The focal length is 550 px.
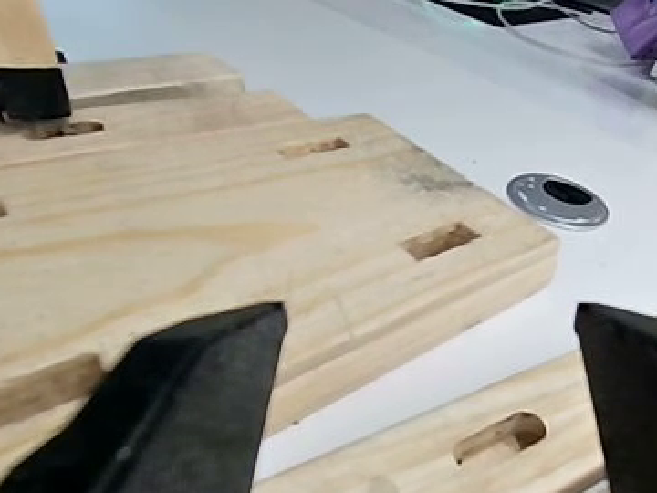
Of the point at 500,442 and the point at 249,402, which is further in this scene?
the point at 500,442

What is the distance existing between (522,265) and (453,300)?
0.039m

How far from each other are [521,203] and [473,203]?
64mm

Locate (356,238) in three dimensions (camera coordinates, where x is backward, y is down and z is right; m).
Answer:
(-0.206, -0.003, 0.011)

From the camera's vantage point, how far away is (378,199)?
232 millimetres

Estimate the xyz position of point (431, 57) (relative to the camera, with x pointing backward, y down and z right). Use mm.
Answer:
(-494, -164, 91)

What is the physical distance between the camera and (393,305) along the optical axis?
0.582 ft

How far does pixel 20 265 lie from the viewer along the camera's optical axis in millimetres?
179

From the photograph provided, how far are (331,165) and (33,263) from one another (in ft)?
0.399

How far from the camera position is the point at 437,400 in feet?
0.568

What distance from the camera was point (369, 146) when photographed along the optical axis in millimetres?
272

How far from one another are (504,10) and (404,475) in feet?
2.346

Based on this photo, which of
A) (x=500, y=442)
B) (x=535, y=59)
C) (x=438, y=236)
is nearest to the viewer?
(x=500, y=442)

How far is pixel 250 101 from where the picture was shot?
12.01 inches

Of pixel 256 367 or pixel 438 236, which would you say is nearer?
pixel 256 367

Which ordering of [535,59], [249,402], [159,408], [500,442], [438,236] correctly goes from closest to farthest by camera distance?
[159,408]
[249,402]
[500,442]
[438,236]
[535,59]

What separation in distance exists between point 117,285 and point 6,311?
28mm

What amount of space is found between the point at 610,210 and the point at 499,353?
6.15 inches

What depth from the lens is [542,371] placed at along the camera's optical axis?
0.532ft

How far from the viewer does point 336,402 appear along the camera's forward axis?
0.171 meters

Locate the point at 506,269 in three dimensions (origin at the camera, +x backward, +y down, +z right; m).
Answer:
(-0.203, 0.008, 0.067)

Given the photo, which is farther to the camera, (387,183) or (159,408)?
(387,183)

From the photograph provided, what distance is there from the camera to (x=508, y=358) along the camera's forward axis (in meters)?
0.191
